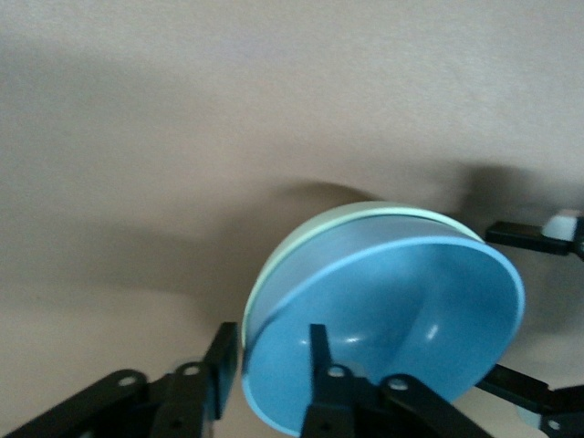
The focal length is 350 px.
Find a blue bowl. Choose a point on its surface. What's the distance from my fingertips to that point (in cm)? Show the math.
Where the fingertips would meet: pixel (272, 356), depth ~ 16.4 cm
Blue bowl: pixel (412, 297), depth ~ 21.4 cm
Ahead = object depth - fingertip depth = 21.4 - 16.4 = 5.0 cm
Right of the fingertips ~ 8.2 cm
Down from the fingertips ~ -1.7 cm
Total distance = sqrt(ahead**2 + right**2 + down**2) = sqrt(5.0**2 + 8.2**2 + (-1.7)**2) = 9.8 cm
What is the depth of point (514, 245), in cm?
20.3
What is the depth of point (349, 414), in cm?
9.0
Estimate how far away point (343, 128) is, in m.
0.192
